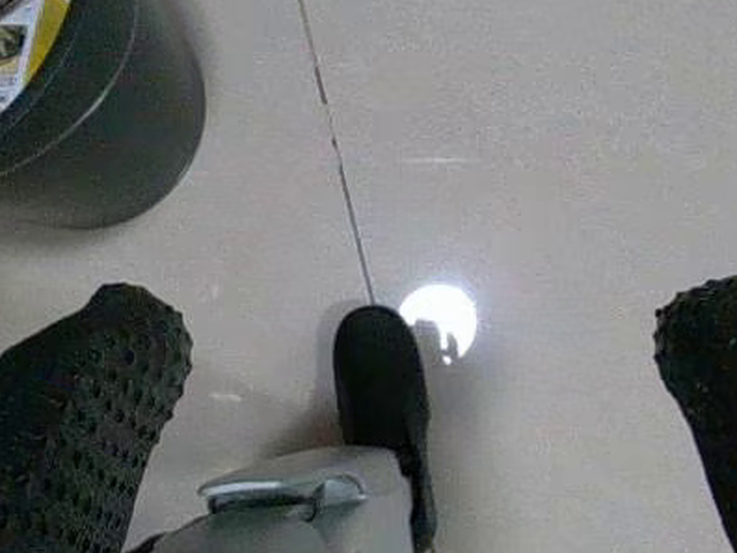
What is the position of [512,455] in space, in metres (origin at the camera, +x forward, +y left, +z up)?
(0.587, -0.111, -0.138)

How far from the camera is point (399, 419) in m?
0.53

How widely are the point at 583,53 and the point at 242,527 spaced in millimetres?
492

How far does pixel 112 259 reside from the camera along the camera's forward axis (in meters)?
0.62

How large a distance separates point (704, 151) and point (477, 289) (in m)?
0.21

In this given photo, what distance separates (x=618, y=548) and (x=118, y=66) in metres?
0.49

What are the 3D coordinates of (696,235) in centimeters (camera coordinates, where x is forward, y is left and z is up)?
(58.6, -25.6, 3.2)

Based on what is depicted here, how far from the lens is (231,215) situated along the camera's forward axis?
0.62 metres

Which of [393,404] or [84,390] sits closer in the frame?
[84,390]

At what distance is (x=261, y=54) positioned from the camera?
0.63 metres

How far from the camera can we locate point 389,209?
0.61 metres

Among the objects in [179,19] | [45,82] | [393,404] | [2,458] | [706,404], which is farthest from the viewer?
[179,19]

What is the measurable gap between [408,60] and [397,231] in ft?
0.47

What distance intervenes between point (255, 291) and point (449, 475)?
21.1 centimetres

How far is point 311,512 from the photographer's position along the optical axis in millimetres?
270

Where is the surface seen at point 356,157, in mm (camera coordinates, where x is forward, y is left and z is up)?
(614, 10, 98)

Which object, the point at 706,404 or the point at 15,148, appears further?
the point at 15,148

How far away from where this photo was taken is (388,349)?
0.56m

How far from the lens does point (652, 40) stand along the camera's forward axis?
0.60 m

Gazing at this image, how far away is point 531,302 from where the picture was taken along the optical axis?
1.950 ft

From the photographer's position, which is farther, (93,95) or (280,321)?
(280,321)

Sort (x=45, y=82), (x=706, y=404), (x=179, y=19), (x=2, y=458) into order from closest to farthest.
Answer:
(x=2, y=458)
(x=706, y=404)
(x=45, y=82)
(x=179, y=19)

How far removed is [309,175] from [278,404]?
186mm
